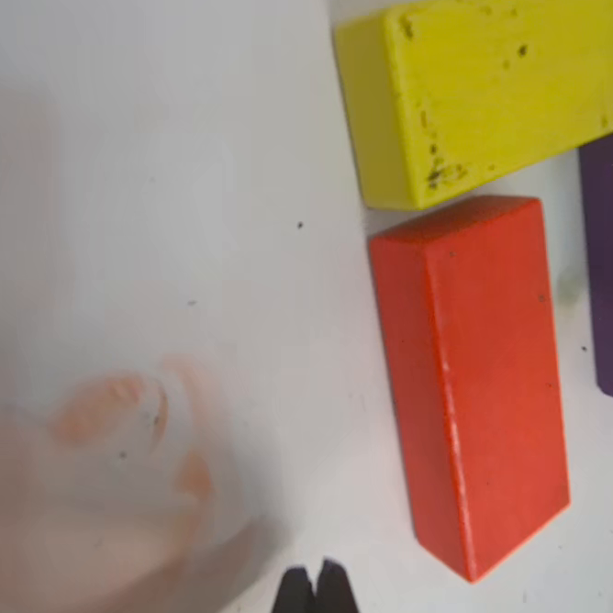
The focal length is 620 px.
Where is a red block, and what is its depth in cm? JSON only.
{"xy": [459, 266], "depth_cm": 9.9}
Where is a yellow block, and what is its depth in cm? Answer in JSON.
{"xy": [483, 79], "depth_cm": 9.9}
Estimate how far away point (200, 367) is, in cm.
9.4
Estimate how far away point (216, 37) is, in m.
0.09
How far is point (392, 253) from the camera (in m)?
0.10
